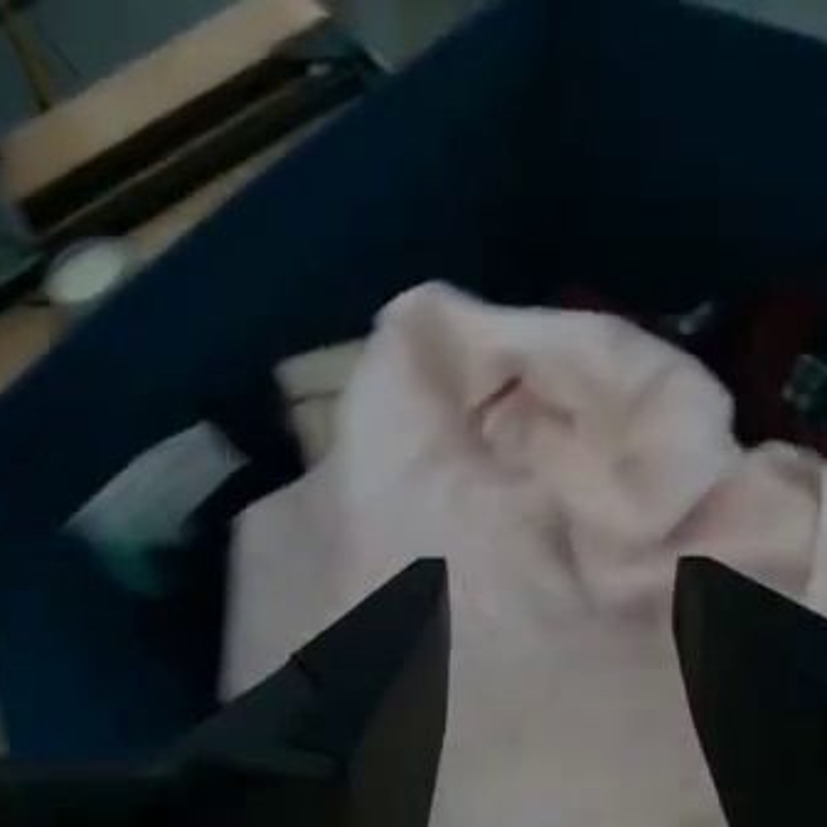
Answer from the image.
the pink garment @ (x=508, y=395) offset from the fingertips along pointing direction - 12.3 centimeters
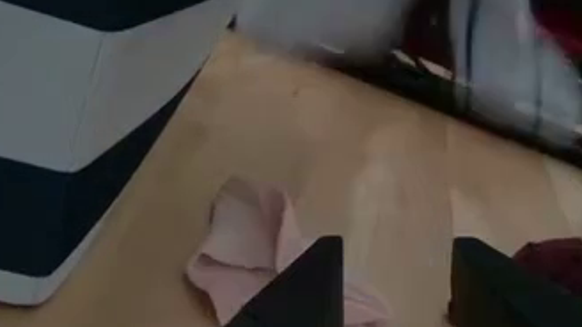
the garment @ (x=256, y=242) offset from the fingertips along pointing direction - 23.9 centimeters
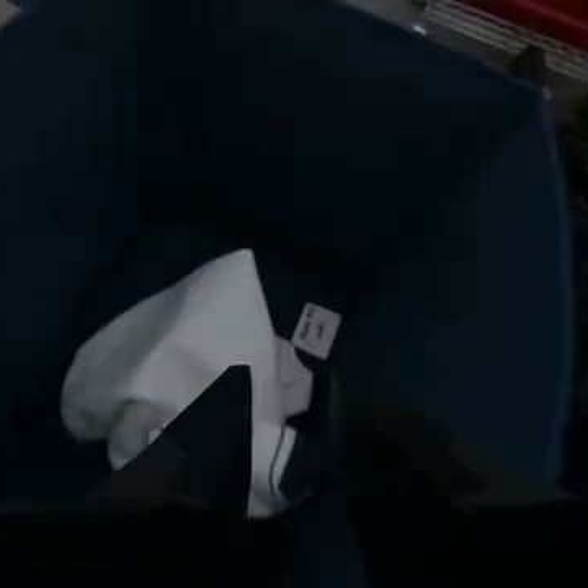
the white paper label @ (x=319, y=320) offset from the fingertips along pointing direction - 35.0 centimeters
